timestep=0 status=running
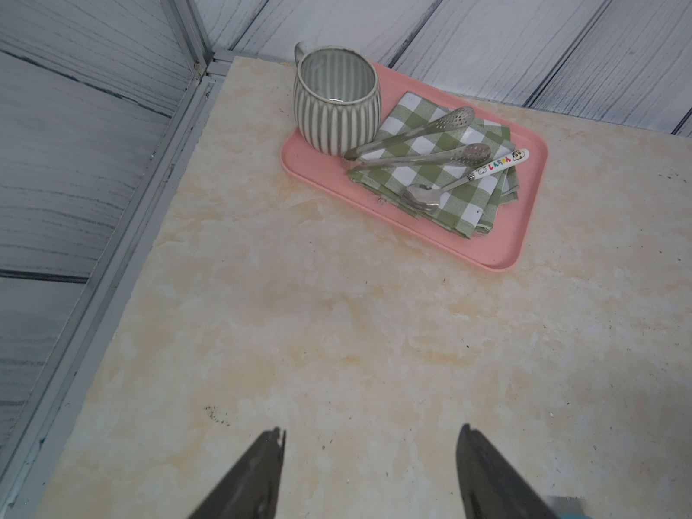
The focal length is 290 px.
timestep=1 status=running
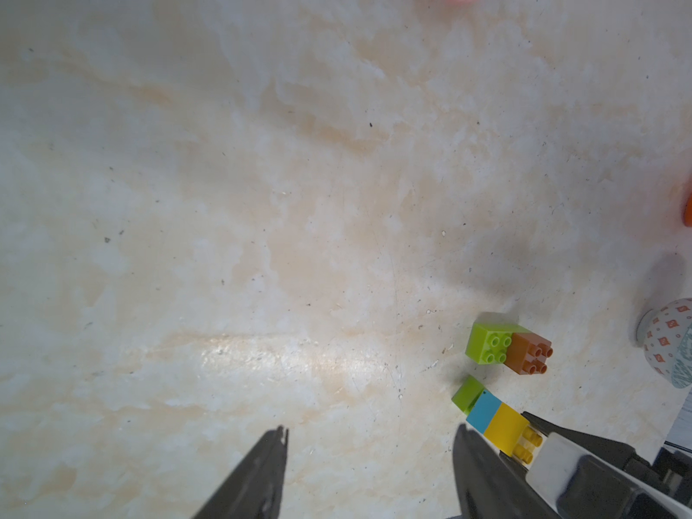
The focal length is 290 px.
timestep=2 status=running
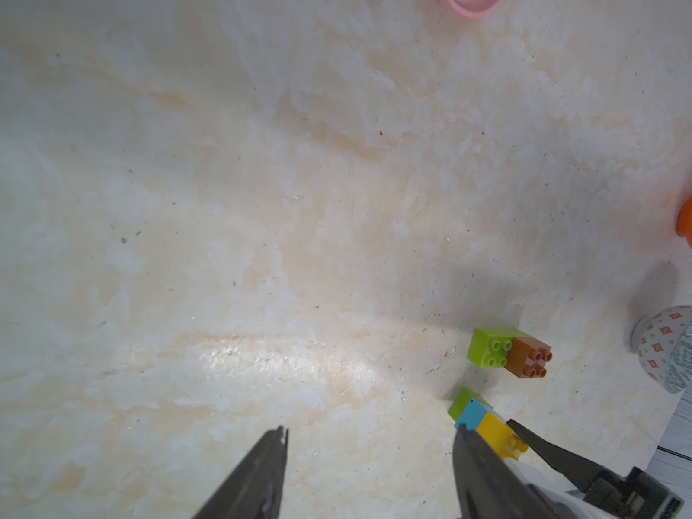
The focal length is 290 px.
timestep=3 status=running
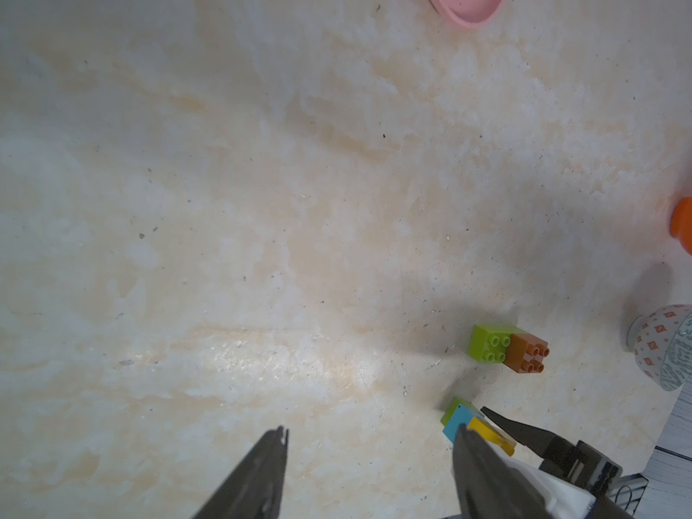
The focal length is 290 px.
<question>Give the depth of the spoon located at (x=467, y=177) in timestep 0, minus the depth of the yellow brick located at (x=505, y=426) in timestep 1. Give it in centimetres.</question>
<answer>11.1</answer>
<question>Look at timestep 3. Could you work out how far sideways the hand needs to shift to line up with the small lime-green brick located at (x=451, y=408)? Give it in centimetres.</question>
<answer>9.5 right</answer>
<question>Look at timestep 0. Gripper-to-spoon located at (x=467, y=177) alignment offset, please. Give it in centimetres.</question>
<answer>12.8 right / 2.6 up</answer>
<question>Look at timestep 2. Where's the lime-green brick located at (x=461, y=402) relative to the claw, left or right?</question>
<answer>right</answer>
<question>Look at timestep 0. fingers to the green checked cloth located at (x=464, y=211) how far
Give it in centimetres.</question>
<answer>29.2</answer>
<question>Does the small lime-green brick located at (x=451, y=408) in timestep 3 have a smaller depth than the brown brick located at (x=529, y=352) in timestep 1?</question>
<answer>No.</answer>
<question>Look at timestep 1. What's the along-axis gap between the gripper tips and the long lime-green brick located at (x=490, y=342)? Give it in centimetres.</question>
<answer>14.6</answer>
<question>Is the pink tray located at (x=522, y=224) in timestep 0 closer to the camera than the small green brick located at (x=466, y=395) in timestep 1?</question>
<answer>No.</answer>
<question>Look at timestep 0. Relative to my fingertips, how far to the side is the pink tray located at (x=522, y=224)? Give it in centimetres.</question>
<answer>19.3 right</answer>
